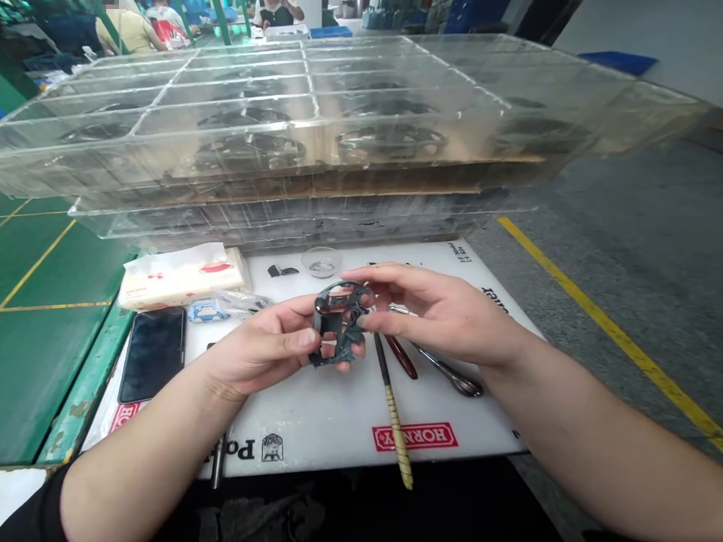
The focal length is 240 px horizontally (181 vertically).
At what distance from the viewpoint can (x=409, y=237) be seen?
1.582 ft

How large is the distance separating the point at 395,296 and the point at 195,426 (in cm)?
25.6

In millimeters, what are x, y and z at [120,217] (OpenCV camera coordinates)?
(-313, -94, 252)

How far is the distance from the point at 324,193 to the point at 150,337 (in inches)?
13.82

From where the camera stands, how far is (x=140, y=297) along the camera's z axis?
27.7cm

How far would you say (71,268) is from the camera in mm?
364

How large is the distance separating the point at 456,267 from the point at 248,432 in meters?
0.433

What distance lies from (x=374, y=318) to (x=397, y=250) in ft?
0.964

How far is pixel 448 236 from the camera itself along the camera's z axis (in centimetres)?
48.8

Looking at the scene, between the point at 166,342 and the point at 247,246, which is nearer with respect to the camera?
the point at 166,342

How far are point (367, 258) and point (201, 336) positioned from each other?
32.0 centimetres

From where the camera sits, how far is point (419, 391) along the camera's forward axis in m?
0.309

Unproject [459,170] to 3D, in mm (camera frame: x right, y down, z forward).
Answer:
(97, -137, 274)

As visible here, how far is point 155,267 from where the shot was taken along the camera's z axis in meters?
0.285

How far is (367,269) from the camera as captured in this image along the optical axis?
208mm

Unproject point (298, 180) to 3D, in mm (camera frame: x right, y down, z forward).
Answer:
(-68, -130, 251)

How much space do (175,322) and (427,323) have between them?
0.341 m

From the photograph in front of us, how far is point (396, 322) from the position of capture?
19.5 cm

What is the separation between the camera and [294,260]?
0.417 meters
